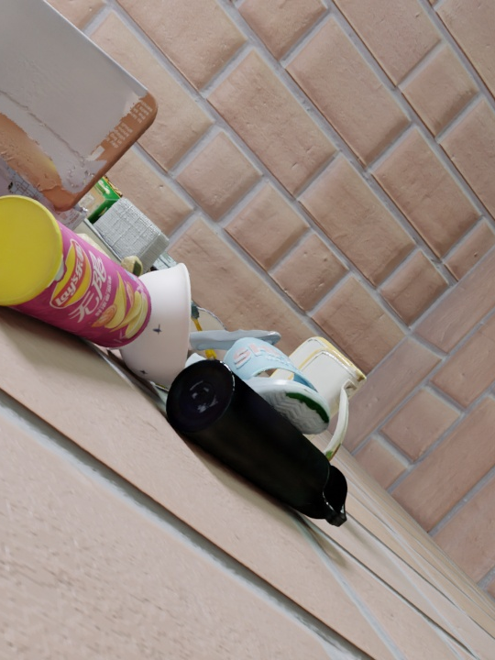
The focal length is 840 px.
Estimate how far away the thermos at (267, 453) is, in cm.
77.6
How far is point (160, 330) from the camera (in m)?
0.734
